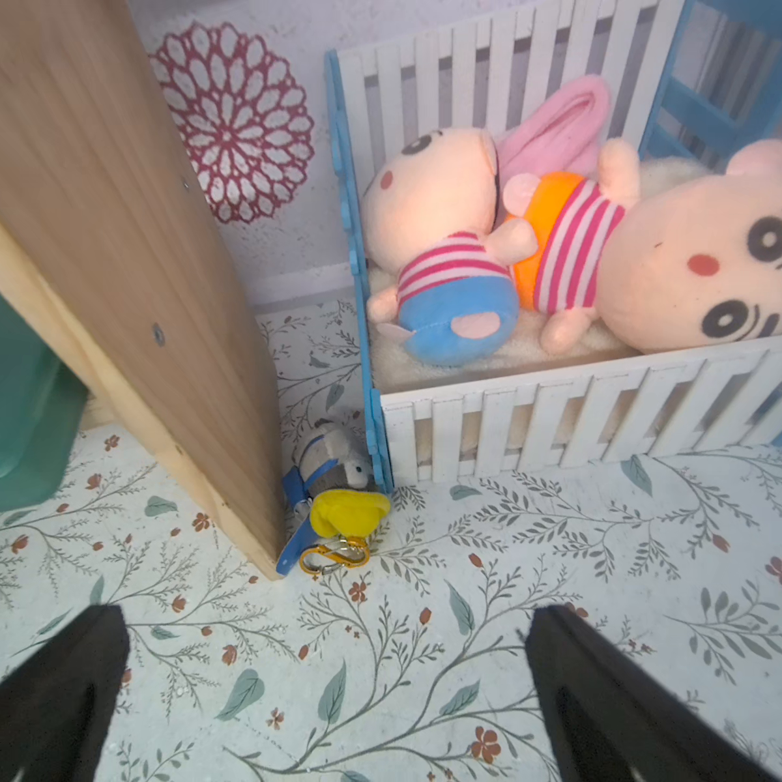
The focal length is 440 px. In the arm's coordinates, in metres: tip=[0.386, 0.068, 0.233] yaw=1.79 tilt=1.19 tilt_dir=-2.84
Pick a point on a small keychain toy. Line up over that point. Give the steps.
Small keychain toy: pixel (346, 515)
Where the gripper would land: (402, 736)
Offset right in the image: about -0.024 m
Offset up in the image: about 0.111 m
Image right, in the arm's axes = (cos(yaw), sin(yaw)) = (cos(1.79), sin(1.79)) = (-0.217, 0.976)
Image up, in the arm's axes = (-sin(yaw), cos(yaw)) = (-0.976, -0.217)
Move = offset right * image right + offset up * image up = -0.024 * (-0.217, 0.976) + 0.111 * (-0.976, -0.217) = (-0.103, -0.048) m
Target = tip + move = (0.386, 0.068) + (-0.103, -0.048) = (0.283, 0.020) m
Length of the move = sqrt((-0.103)^2 + (-0.048)^2) = 0.114 m
Lined up before the move (within 0.02 m)? 0.114 >= 0.02, so no
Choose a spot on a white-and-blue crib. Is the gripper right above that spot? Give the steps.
White-and-blue crib: pixel (587, 412)
Where the gripper would land: (402, 736)
Offset right in the image: about 0.139 m
Offset up in the image: about 0.149 m
Image right, in the arm's axes = (cos(yaw), sin(yaw)) = (cos(1.79), sin(1.79)) = (-0.217, 0.976)
Image up, in the arm's axes = (-sin(yaw), cos(yaw)) = (-0.976, -0.217)
Move = offset right * image right + offset up * image up = 0.139 * (-0.217, 0.976) + 0.149 * (-0.976, -0.217) = (-0.176, 0.103) m
Target = tip + move = (0.386, 0.068) + (-0.176, 0.103) = (0.210, 0.171) m
Length of the move = sqrt((-0.176)^2 + 0.103^2) = 0.204 m
Lined up (within 0.02 m)? 0.204 >= 0.02, so no
